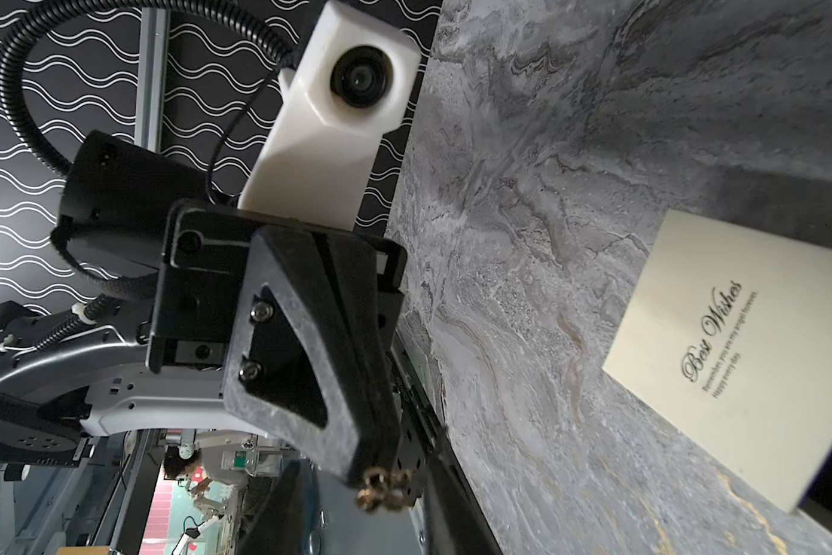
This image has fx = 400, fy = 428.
Which ways, and how much each, should the gripper shift so its fingertips land on the gold earring at (x=383, y=490), in centimeters? Digits only. Use signs: + is right and down and forward. Answer: [0.3, 0.1, -0.1]
